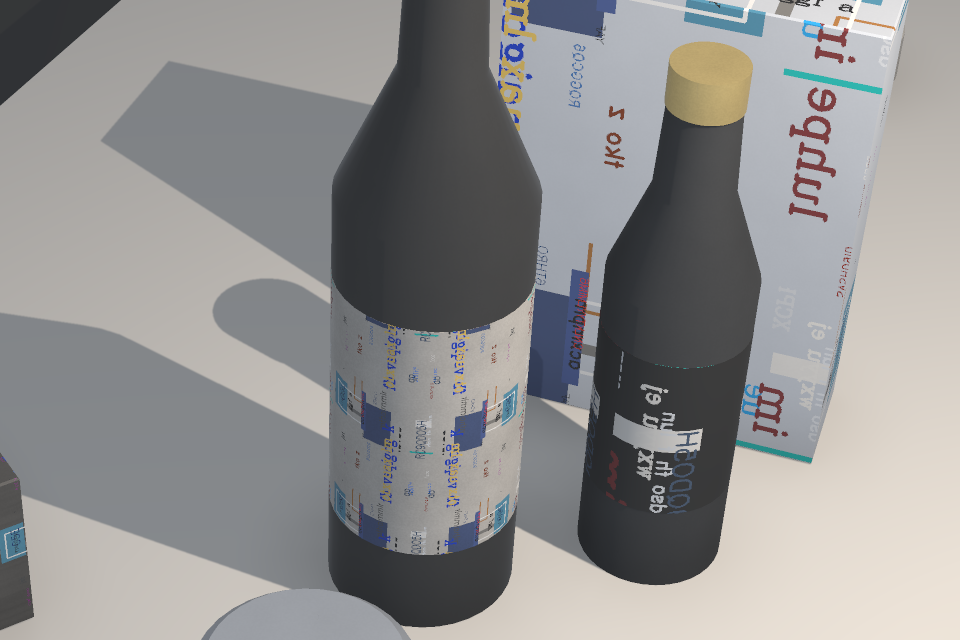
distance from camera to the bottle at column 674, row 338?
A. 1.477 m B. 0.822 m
B
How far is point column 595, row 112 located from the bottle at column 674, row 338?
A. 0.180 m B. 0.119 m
B
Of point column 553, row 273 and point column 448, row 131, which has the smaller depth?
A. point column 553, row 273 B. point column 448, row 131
B
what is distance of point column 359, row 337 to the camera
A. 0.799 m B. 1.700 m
A
